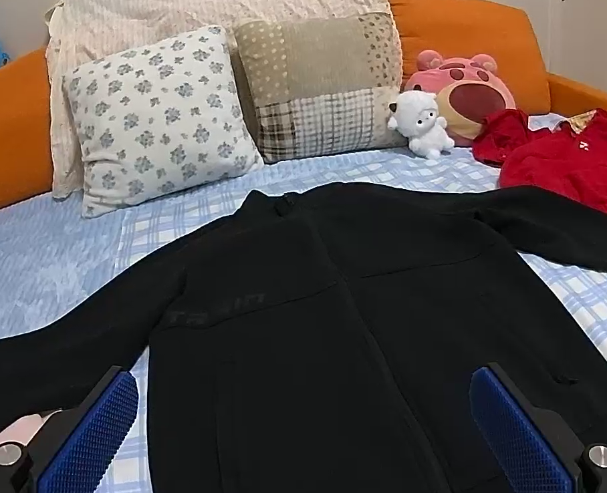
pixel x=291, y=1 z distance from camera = 103 centimetres
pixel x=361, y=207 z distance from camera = 72 centimetres
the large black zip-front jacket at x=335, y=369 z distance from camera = 45 centimetres
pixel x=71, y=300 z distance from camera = 62 centimetres
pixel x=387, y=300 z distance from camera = 53 centimetres
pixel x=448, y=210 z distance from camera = 67 centimetres
